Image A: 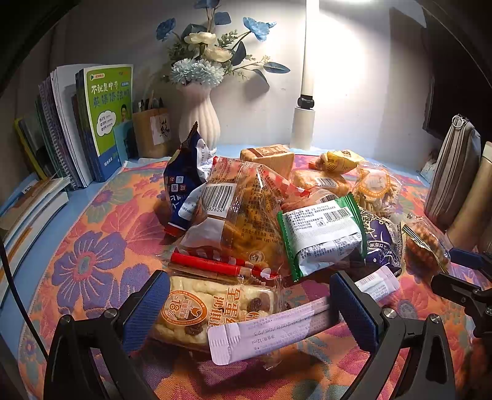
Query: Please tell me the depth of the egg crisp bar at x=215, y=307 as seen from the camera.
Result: It's 4.2 inches away.
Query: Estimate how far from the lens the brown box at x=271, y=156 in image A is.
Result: Maybe 9.8 inches.
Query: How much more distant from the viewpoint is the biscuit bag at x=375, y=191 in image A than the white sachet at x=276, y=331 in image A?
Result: 4.3 inches, approximately.
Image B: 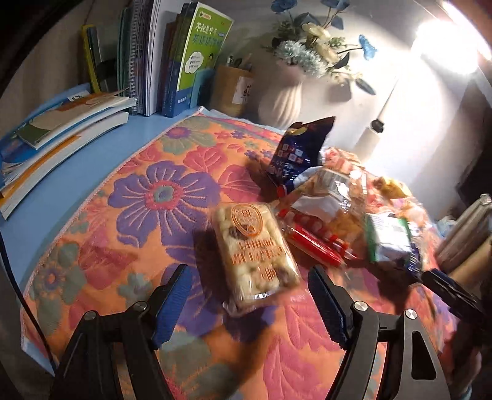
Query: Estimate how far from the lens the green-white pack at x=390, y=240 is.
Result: The camera is 6.2 inches from the green-white pack at x=390, y=240.
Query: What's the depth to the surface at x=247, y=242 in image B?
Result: Estimated at 5.0 inches.
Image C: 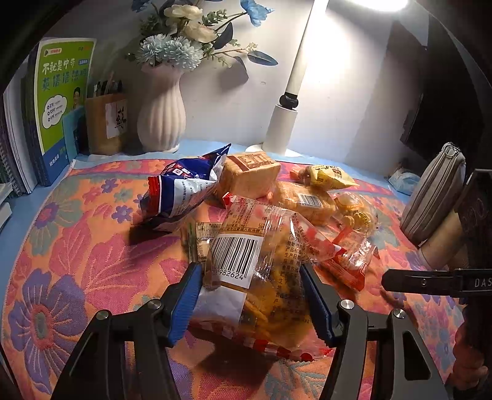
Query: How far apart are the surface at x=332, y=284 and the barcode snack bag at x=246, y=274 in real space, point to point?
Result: Roughly 4.7 inches.
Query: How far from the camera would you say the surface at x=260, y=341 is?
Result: The surface at x=260, y=341 sits about 3.7 inches away.
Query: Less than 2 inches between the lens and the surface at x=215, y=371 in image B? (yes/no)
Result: No
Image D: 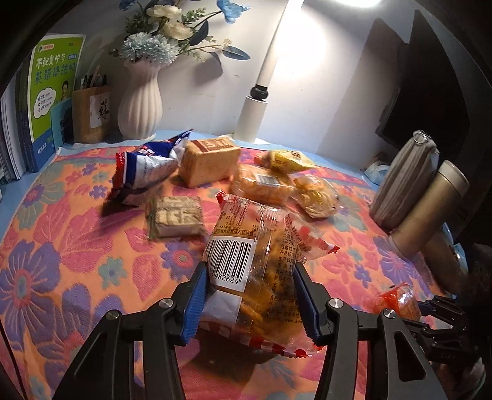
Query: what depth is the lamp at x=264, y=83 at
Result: Its depth is about 12.0 inches.
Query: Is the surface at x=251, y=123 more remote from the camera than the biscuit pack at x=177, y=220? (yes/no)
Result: Yes
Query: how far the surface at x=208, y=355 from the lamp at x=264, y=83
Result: 16.3 inches
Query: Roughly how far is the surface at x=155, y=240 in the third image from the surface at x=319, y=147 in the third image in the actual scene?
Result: Roughly 18.0 inches.
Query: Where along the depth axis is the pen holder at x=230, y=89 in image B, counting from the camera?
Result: 14.2 inches, roughly.
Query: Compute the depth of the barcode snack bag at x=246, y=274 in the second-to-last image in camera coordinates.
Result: The depth is 3.9 inches.
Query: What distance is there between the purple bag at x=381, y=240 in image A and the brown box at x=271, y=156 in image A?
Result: Approximately 6.9 inches.
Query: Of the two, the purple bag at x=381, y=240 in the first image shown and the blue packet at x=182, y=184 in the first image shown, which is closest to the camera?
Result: The closer one is the purple bag.
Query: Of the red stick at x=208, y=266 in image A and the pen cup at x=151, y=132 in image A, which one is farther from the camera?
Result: The pen cup is deeper.
